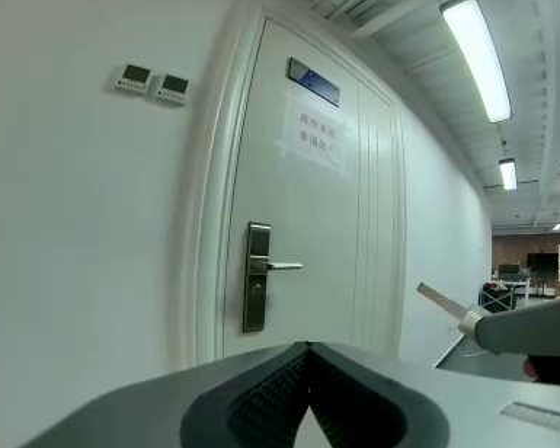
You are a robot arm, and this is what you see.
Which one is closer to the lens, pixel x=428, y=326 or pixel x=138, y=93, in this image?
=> Pixel x=138, y=93
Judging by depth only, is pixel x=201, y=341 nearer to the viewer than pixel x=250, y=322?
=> Yep
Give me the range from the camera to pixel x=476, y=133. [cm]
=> Around 185.2 centimeters
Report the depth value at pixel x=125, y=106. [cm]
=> Around 47.1 centimeters
